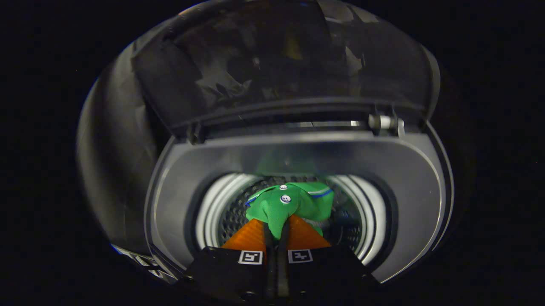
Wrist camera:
From where the camera is, is the spot at pixel 159,133 the more distant one compared to the spot at pixel 156,175?
yes
Is the spot at pixel 162,198 in front of the spot at pixel 316,240, as seen from the camera?
no
Say the depth of the spot at pixel 260,252.
0.061 m
